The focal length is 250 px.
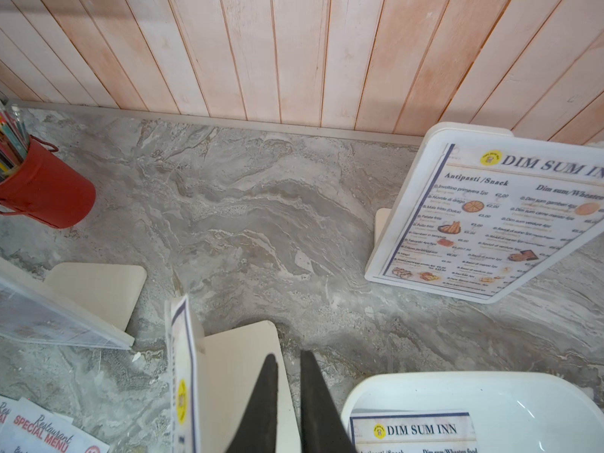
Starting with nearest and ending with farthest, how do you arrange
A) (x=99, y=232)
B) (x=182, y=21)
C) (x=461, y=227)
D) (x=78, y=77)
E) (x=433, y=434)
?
1. (x=461, y=227)
2. (x=433, y=434)
3. (x=182, y=21)
4. (x=99, y=232)
5. (x=78, y=77)

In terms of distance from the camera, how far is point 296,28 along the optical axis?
34.9 cm

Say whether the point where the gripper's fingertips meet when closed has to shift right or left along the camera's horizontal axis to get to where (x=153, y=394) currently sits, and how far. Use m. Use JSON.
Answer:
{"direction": "left", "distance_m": 0.188}

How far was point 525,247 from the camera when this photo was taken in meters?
0.263

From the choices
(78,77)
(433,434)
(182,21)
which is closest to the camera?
(433,434)

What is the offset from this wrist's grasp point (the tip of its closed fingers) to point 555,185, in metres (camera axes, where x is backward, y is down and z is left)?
(-0.114, -0.080, -0.205)

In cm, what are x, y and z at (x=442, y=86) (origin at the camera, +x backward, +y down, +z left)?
(-38.5, -19.6, -20.9)

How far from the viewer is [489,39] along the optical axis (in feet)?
1.071

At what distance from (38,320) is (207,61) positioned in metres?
0.395

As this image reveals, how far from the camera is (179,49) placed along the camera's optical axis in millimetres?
392

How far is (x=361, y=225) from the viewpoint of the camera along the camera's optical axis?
0.399m

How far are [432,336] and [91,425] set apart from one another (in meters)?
0.446

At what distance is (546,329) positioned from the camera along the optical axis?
339 mm

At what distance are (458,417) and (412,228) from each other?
214mm

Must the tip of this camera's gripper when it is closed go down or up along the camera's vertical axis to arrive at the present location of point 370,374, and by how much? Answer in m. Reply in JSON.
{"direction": "down", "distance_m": 0.124}

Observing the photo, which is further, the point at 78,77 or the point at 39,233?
the point at 78,77

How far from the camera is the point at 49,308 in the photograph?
0.226 m

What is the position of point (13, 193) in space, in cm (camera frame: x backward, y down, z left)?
(-31.7, -4.1, 38.3)

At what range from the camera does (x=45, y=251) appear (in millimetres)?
395

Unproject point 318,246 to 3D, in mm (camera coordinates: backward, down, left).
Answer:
(-388, 28, -23)

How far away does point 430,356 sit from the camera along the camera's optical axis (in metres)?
0.330

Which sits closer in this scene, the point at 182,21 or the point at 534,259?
the point at 534,259

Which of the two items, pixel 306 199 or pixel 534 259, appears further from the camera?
pixel 306 199

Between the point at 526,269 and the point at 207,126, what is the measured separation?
521 millimetres

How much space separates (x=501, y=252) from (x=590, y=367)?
0.197m

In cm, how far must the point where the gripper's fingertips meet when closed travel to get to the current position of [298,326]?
26.2

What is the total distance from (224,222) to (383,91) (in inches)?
12.71
